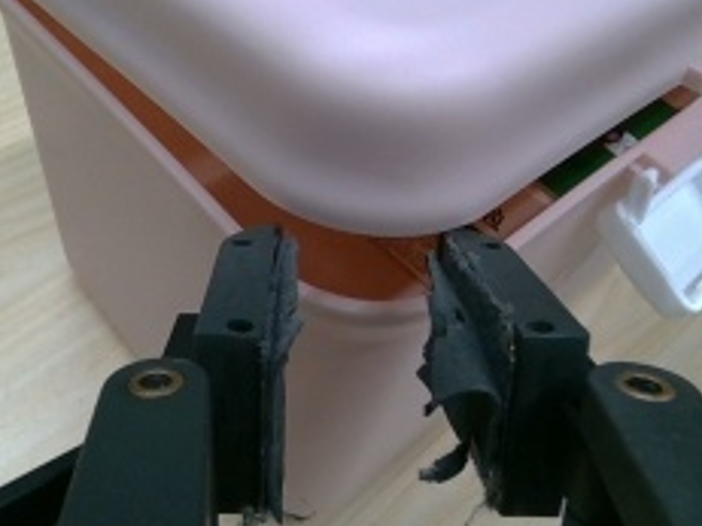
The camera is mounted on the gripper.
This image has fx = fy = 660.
**Question:** What's the distance to the white latch at (685, 229) from the camera position?
**Answer:** Depth: 0.174 meters.

**Question:** Find the depth of pixel (323, 208).
**Answer:** Somewhere near 0.094 meters.

**Question:** Could you estimate how much farther pixel (13, 211) is from the camera than pixel (360, 65)?
**Answer:** Pixel (13, 211) sits 0.189 meters further back.

**Question:** Pixel (268, 190) is how far from pixel (360, 120)?
**Answer:** That's roughly 0.019 meters.

**Question:** Checking: how far is pixel (19, 95) from my camera right now?
**Answer:** 0.320 meters from the camera.

**Question:** Depth of pixel (402, 460) from the viewer?
**Answer:** The depth is 0.231 meters.

